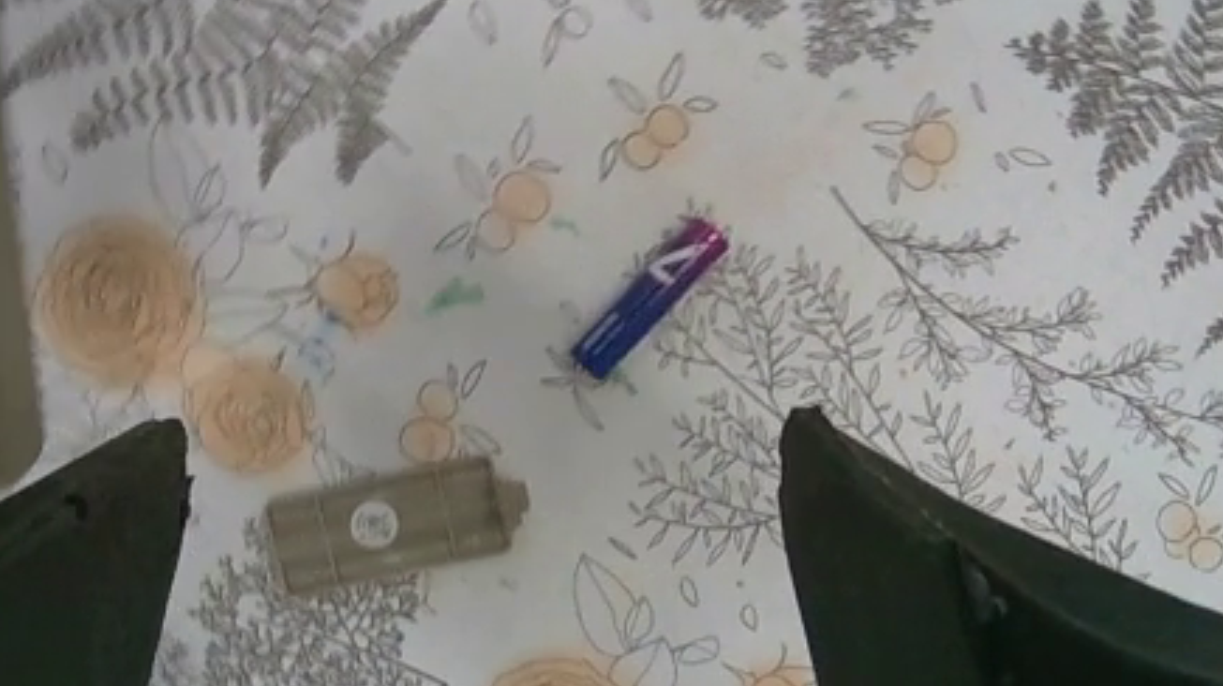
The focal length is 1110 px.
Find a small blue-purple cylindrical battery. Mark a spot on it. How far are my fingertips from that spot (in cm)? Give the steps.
Where the fingertips would meet: at (482, 447), depth ~ 14.9 cm
Small blue-purple cylindrical battery: at (676, 265), depth ~ 24.5 cm
Ahead = object depth - fingertip depth = 24.5 - 14.9 = 9.6 cm
Right of the fingertips ~ 4.2 cm
Down from the fingertips ~ -2.8 cm
Total distance = sqrt(ahead**2 + right**2 + down**2) = sqrt(9.6**2 + 4.2**2 + (-2.8)**2) = 10.8 cm
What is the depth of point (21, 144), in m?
0.258
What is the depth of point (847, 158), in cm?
25.1
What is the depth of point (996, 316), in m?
0.252
